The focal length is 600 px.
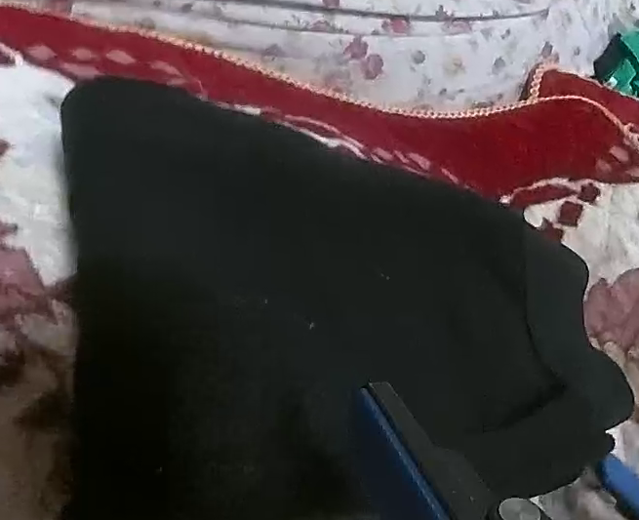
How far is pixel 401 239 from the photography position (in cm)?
23.3

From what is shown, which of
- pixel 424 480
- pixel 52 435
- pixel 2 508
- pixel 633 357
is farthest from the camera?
pixel 633 357

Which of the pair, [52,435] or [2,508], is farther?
[52,435]

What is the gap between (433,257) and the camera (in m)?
0.238

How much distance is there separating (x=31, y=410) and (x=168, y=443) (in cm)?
4.7

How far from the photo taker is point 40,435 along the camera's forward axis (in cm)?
15.6

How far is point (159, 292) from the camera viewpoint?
0.549 ft

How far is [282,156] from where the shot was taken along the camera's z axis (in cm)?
22.3

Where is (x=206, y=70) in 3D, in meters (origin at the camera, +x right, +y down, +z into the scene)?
(-0.078, -0.137, 0.416)

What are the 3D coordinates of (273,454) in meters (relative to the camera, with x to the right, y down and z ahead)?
(-0.010, 0.052, 0.156)

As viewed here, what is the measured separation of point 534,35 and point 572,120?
112 mm

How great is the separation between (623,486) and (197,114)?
9.84 inches

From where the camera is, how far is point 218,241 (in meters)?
0.190

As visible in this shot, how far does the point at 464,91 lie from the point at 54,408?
541mm

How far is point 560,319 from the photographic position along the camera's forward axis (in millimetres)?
265

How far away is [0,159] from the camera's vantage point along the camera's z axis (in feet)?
0.732

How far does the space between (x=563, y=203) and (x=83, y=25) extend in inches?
17.61

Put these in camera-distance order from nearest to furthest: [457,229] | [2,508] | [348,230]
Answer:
[2,508]
[348,230]
[457,229]

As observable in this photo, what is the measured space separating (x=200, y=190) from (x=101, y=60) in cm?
20.2

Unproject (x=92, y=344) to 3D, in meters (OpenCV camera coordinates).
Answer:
(-0.062, 0.024, 0.157)

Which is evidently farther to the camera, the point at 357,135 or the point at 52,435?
the point at 357,135

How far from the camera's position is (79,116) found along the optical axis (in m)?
0.199

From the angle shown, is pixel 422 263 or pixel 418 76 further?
pixel 418 76
